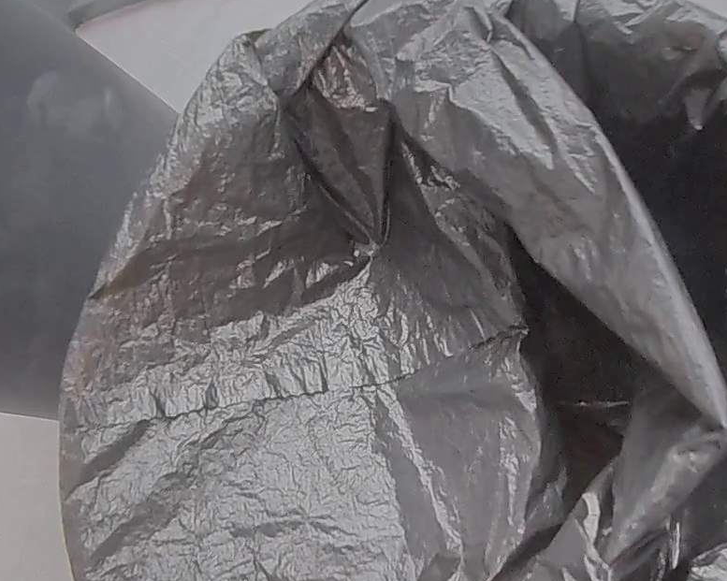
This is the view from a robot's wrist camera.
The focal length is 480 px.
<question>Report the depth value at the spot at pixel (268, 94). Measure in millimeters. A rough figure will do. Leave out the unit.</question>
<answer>141</answer>
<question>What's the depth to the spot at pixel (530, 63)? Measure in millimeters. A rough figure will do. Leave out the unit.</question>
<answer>104</answer>
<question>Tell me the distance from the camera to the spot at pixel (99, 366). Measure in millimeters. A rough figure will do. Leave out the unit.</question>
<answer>147</answer>
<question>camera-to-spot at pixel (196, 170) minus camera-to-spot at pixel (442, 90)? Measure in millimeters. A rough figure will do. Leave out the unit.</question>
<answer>31</answer>
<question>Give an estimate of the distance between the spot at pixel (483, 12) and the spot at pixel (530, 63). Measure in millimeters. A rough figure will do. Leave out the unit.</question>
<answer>18</answer>
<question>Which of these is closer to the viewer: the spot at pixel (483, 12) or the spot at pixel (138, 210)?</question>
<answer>spot at pixel (483, 12)</answer>
